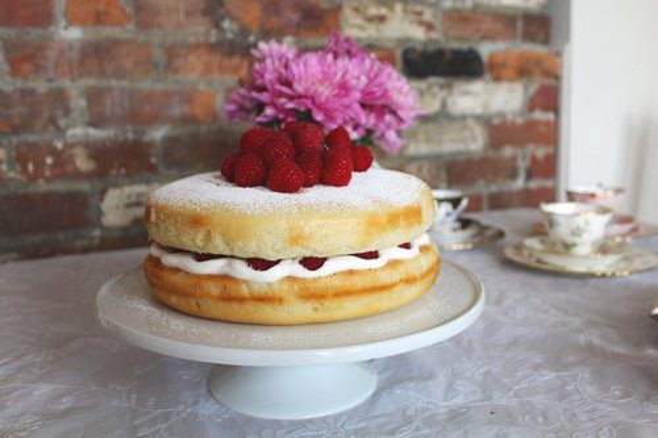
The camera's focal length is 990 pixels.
1. Measure the two-layer sponge cake at pixel (291, 247) for me, longest side.
The physical length of the two-layer sponge cake at pixel (291, 247) comes to roughly 8.7 inches.
2. So how long's the white cake stand at pixel (291, 350)?
In the real world, the longest dimension of the white cake stand at pixel (291, 350) is about 11.0 inches.
3. Of the two-layer sponge cake at pixel (291, 247) and the saucer at pixel (571, 259), which one is farther from the camera?
Depth comparison of the saucer at pixel (571, 259) and the two-layer sponge cake at pixel (291, 247): the farther is the saucer.
